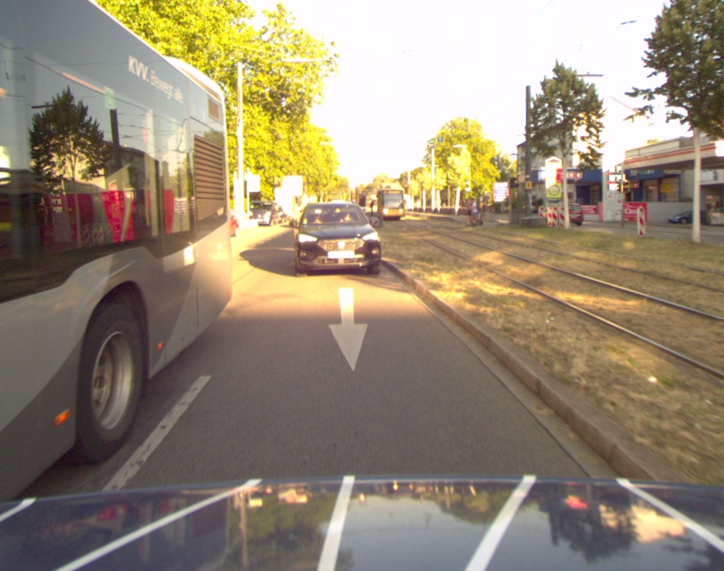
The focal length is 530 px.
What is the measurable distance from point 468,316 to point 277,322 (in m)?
2.72

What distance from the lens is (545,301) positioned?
9307 millimetres

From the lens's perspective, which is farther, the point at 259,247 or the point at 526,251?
the point at 259,247

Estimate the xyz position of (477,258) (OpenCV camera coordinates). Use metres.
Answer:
(3.44, -0.86, 16.04)

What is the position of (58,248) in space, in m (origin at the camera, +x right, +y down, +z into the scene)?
(-1.79, -0.22, 3.09)

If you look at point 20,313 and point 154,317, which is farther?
point 154,317

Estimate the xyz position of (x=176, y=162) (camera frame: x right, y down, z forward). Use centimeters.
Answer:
(-168, -112, 467)

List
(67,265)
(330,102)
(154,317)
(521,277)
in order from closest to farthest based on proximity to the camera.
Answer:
1. (67,265)
2. (154,317)
3. (521,277)
4. (330,102)

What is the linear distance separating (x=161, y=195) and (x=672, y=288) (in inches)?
382

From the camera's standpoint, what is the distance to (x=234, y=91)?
118 feet

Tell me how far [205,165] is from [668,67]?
49.4 feet

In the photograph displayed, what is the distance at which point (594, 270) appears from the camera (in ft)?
43.4

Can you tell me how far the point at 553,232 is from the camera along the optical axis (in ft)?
85.0

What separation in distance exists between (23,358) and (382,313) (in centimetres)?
626

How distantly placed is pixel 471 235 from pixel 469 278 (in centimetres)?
1554

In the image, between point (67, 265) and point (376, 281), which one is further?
point (376, 281)

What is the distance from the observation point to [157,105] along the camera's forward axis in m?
4.05

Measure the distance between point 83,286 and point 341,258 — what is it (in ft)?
27.8

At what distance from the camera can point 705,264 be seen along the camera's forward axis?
44.5 ft

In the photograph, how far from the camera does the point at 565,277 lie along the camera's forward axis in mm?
12134

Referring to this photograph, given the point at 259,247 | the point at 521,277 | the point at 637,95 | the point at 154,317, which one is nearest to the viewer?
the point at 154,317

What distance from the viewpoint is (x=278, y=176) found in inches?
2662

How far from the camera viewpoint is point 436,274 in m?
11.9
